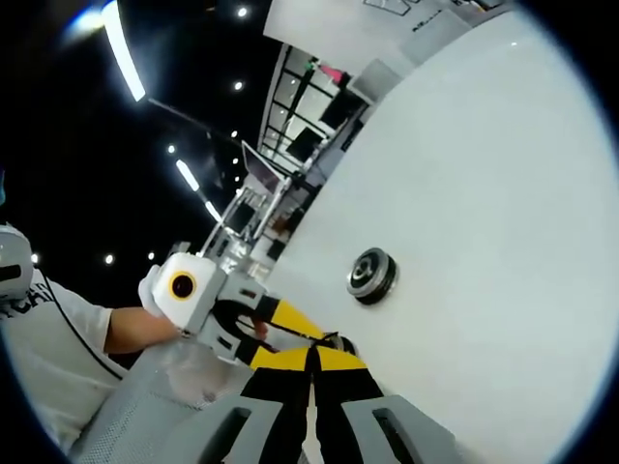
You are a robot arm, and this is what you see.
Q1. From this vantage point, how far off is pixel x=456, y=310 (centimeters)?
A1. Roughly 8.6 cm.

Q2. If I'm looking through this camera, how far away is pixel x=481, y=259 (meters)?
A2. Pixel x=481, y=259 sits about 0.086 m away.

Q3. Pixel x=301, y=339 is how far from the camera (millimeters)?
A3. I'd say 216 mm.

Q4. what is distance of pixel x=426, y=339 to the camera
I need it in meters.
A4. I'd say 0.093 m.

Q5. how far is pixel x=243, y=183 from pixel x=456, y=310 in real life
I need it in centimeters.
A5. Roughly 575.4 cm in a straight line.

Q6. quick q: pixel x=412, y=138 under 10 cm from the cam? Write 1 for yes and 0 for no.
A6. 0

